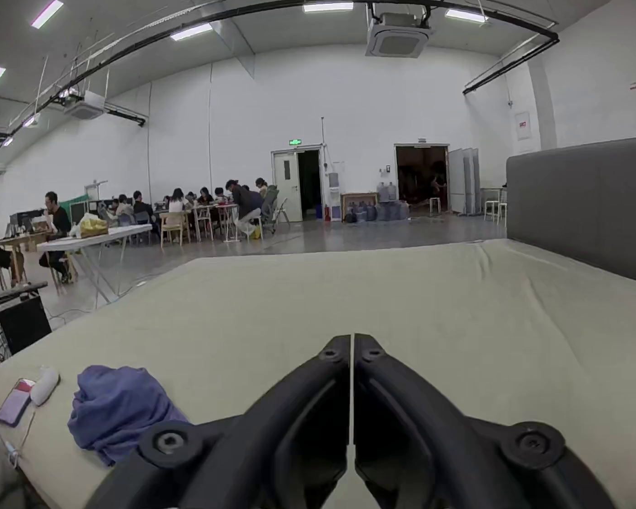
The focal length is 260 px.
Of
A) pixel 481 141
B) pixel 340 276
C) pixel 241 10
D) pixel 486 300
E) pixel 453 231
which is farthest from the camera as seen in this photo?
pixel 481 141

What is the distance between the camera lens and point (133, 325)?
68.1 cm

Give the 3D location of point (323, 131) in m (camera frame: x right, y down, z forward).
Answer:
(0.109, -3.351, 6.552)

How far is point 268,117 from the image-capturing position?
6.543 metres

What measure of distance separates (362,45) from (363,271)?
306.30 inches

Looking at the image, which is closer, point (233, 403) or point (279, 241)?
point (233, 403)

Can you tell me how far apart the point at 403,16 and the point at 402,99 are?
3.762 meters

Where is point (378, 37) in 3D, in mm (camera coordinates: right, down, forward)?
(857, -3377, 3008)

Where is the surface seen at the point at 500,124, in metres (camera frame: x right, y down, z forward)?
(5.630, -3.942, 5.938)

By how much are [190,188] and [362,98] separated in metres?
5.706

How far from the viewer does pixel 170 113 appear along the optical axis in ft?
21.703

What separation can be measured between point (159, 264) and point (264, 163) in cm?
436.3

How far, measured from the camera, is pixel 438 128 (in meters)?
6.246

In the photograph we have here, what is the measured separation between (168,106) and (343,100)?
5617 millimetres

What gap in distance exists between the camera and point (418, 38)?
290.6cm

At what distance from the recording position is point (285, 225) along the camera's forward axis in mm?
6690

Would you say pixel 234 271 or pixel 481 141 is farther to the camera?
pixel 481 141

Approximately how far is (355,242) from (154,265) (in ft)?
10.803

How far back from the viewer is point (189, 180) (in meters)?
7.096

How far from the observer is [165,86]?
6.394 m

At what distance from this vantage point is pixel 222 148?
268.35 inches

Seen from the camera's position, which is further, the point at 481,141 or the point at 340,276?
the point at 481,141

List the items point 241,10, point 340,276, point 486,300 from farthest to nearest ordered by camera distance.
point 241,10
point 340,276
point 486,300
